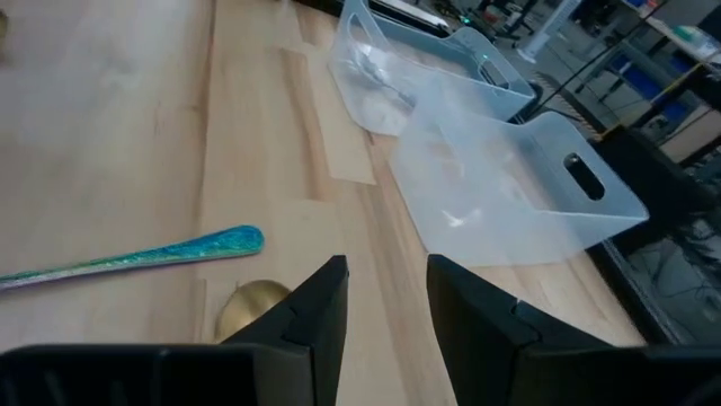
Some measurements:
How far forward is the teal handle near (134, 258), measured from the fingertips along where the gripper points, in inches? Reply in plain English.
About 2.5in, forward only.
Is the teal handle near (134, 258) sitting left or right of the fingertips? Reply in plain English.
That's left.
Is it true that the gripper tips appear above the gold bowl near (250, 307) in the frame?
Yes.
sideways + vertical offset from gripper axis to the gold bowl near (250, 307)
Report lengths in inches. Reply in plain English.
2.5in left and 2.2in down should do it.
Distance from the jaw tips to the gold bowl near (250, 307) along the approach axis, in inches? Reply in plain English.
About 2.2in.
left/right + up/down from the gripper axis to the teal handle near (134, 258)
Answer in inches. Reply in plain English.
Go 4.8in left and 1.3in down.
